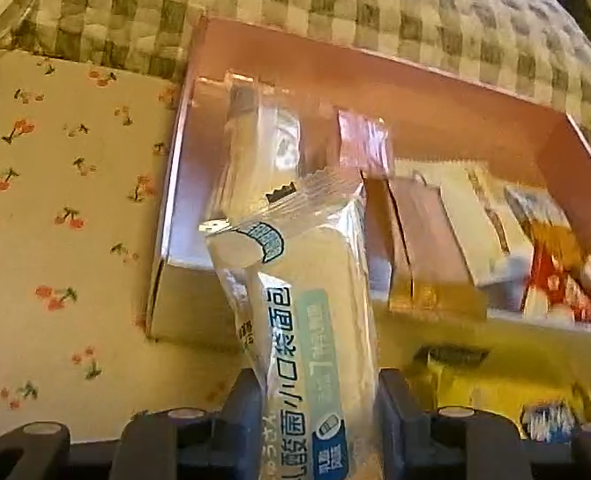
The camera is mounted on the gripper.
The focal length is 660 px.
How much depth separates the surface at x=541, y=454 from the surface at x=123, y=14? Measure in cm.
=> 27.0 cm.
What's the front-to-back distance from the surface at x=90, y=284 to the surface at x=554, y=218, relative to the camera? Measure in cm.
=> 10.3 cm.
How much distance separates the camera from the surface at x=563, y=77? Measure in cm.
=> 44.3 cm.
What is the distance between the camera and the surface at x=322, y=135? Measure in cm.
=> 35.0 cm.
